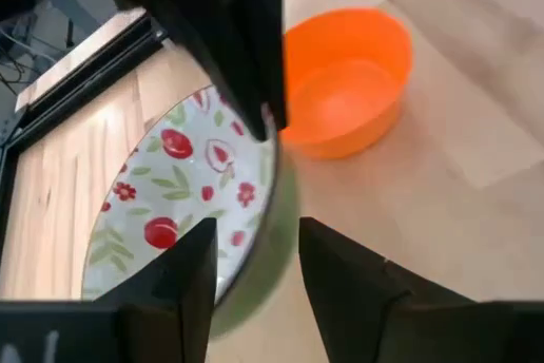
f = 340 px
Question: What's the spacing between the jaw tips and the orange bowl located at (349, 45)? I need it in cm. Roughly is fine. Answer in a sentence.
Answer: The gap is 23 cm.

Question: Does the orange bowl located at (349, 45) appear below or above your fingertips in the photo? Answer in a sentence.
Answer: In the photo, the orange bowl located at (349, 45) is above the fingertips.

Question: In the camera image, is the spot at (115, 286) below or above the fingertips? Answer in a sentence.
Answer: The spot at (115, 286) appears below the fingertips in the camera image.

